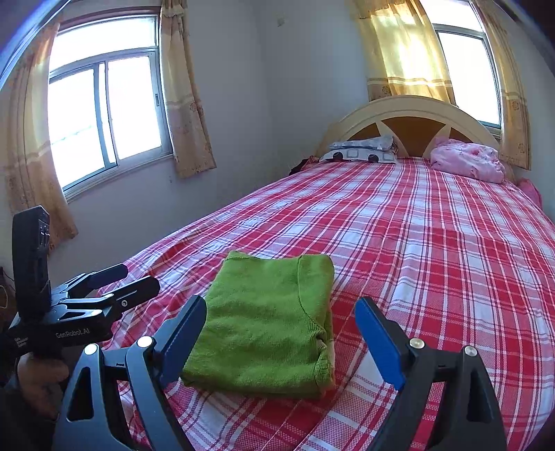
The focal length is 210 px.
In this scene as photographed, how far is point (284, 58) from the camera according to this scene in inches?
66.81

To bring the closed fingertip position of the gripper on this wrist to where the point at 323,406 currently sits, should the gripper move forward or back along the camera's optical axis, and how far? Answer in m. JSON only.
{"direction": "forward", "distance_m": 0.054}

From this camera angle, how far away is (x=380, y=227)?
0.53 metres

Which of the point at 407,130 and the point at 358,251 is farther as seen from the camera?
the point at 407,130

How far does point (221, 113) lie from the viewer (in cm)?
154.4

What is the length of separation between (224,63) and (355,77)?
3.863 feet

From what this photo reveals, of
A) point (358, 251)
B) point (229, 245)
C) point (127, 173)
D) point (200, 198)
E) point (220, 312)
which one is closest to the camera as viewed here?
point (220, 312)

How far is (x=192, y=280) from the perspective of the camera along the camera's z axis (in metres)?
0.46

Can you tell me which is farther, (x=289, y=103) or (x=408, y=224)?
(x=289, y=103)

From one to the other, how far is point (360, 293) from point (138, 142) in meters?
1.57

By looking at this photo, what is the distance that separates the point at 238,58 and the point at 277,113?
0.81 metres

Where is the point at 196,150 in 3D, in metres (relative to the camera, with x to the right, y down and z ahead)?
(-0.617, -0.646, 1.405)

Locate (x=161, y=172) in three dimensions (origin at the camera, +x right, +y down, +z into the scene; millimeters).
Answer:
(-848, -466, 1322)

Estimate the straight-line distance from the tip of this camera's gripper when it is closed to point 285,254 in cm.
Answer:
36.4

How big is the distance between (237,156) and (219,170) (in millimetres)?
225

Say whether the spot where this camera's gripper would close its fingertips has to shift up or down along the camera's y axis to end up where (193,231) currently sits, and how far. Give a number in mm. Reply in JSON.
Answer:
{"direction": "up", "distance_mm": 58}

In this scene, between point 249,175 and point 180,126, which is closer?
point 180,126

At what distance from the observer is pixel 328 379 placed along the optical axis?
18.8cm

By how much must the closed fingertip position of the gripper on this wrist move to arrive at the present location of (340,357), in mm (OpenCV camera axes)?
(80, 122, 114)

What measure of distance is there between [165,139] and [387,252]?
1.55 m

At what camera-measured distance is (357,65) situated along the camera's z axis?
1330mm

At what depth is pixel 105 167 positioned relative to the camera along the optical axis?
99.4 cm

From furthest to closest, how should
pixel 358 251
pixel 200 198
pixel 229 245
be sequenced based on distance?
pixel 200 198 → pixel 229 245 → pixel 358 251

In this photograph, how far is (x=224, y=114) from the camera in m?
1.57

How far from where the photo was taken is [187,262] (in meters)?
0.54

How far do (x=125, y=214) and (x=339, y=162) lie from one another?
5.068 feet

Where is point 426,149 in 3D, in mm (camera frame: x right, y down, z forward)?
(1151, -691, 1275)
